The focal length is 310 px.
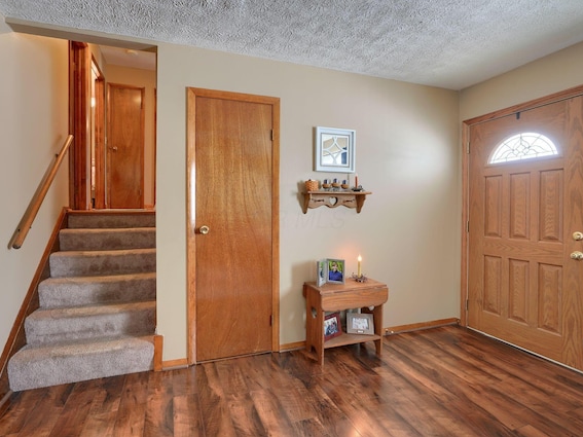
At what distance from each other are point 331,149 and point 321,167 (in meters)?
0.19

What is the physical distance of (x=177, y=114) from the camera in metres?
2.28

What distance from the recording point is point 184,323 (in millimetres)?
2325

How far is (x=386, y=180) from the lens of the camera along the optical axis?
9.79ft

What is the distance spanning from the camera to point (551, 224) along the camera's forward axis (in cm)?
252

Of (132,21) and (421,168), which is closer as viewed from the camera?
(132,21)

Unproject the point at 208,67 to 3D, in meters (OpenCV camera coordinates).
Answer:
(-0.64, -1.16, 2.36)

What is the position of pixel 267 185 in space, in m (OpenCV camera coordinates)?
(-0.20, -0.27, 2.55)

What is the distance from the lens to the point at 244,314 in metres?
2.49

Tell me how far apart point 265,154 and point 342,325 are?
1.63 metres

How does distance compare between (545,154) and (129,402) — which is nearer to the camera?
(129,402)

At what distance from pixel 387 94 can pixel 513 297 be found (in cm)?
215

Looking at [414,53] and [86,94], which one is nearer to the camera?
[414,53]

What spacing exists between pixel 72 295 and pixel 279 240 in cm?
171

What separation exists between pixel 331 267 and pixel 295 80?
1.61m

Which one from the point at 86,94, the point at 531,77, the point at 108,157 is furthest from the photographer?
the point at 108,157

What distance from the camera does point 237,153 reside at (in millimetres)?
2461

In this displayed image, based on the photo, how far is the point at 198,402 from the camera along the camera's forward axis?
1.89 m

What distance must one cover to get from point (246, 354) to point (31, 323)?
156 centimetres

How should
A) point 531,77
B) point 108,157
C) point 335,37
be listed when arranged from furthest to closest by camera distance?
1. point 108,157
2. point 531,77
3. point 335,37

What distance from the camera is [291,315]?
2.65m

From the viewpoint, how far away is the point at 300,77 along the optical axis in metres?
2.64

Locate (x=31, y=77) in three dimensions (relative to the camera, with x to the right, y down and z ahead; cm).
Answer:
(-197, -107, 227)
